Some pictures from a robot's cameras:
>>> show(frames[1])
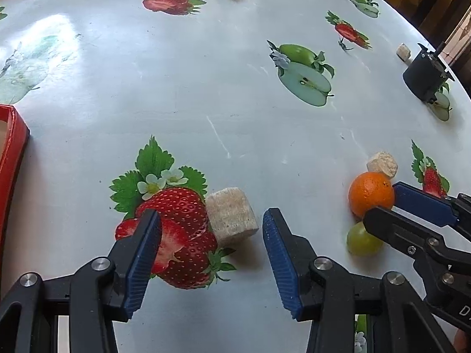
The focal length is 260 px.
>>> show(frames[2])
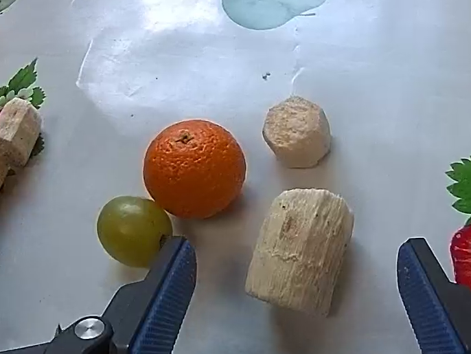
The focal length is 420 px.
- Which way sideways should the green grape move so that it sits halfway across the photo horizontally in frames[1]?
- Left.
